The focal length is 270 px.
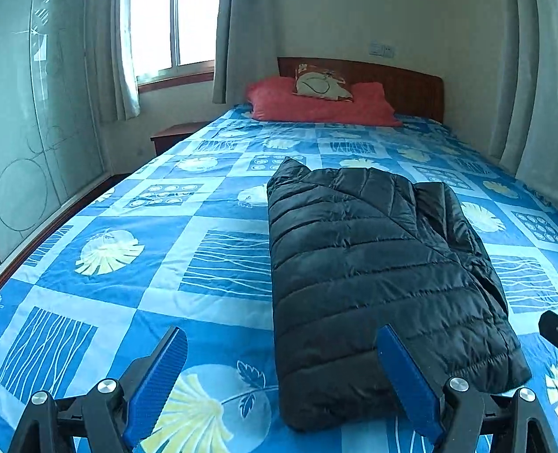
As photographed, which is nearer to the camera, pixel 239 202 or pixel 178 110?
pixel 239 202

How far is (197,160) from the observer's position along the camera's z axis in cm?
72.0

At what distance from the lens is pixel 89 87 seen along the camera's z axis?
5.570ft

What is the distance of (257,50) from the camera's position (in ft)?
4.97

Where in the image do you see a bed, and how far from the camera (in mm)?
(111,244), 353 mm

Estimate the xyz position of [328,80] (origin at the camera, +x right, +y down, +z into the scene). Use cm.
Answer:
(27.3, -84.2, 136.9)

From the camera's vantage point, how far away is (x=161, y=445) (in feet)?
0.44

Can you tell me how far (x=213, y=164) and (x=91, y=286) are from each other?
1.537 ft

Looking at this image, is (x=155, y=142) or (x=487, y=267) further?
(x=155, y=142)

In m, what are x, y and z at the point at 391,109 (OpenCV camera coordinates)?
(0.653, -0.708, 1.392)

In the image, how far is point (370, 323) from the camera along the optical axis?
0.17m

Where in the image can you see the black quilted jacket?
(375, 280)

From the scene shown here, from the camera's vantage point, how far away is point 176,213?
43.1 centimetres

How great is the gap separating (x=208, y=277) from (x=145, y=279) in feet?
0.26

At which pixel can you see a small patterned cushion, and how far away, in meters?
(322, 83), 1.363 meters

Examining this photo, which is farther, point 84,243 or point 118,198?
point 118,198

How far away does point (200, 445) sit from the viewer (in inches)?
5.48

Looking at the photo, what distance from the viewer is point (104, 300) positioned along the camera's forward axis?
0.26 metres

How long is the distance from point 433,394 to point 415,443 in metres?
0.15

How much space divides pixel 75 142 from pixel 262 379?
2406 millimetres
